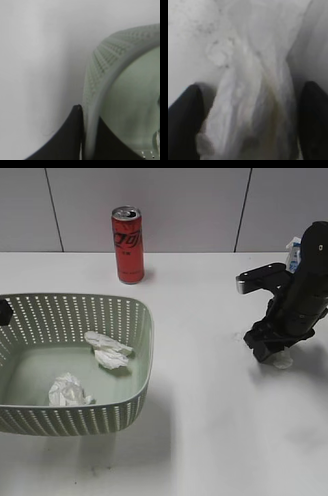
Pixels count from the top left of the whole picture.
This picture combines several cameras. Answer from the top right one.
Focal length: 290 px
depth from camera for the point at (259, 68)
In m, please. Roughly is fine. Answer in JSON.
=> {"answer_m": 0.09}
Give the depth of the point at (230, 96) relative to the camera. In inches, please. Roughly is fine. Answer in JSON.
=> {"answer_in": 4}
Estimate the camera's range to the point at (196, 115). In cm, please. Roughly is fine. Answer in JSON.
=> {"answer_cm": 10}
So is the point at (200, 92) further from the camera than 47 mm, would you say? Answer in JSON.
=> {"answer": true}
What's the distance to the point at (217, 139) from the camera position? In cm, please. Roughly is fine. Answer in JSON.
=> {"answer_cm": 9}
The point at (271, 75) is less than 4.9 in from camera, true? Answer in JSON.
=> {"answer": true}
